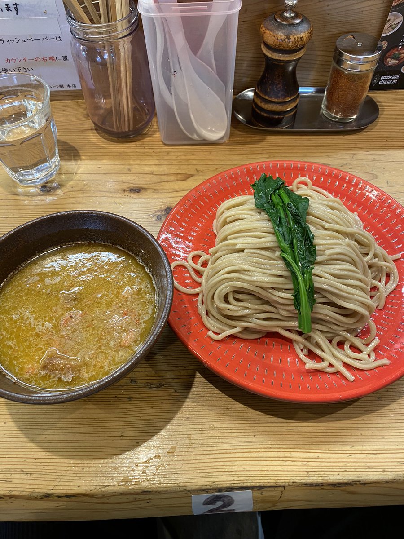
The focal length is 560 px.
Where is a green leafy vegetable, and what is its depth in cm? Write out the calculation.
Location: (291, 240)
Endpoints: (271, 176), (309, 332)
Apparent size = sqrt((309 - 271)**2 + (332 - 176)**2) = 161 px
Physical size ~ 15.3 cm
Depth = focal length * physical size / apparent size = 560 * 15.3 / 161 = 53.2 cm
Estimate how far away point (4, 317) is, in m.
0.504
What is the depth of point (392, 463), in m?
0.486
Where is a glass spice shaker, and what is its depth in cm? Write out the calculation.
Location: (350, 75)
Endpoints: (335, 121), (364, 33)
Apparent size = sqrt((364 - 335)**2 + (121 - 33)**2) = 93 px
Physical size ~ 10.8 cm
Depth = focal length * physical size / apparent size = 560 * 10.8 / 93 = 65.0 cm
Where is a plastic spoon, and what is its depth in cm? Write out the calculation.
Location: (199, 88)
Endpoints: (172, 16), (218, 138)
Apparent size = sqrt((218 - 172)**2 + (138 - 16)**2) = 130 px
Physical size ~ 14.8 cm
Depth = focal length * physical size / apparent size = 560 * 14.8 / 130 = 63.8 cm
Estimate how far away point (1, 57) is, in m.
0.682
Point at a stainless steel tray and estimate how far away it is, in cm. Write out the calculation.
Location: (308, 114)
Endpoints: (232, 108), (376, 117)
Apparent size = sqrt((376 - 232)**2 + (117 - 108)**2) = 144 px
Physical size ~ 18.3 cm
Depth = focal length * physical size / apparent size = 560 * 18.3 / 144 = 71.2 cm
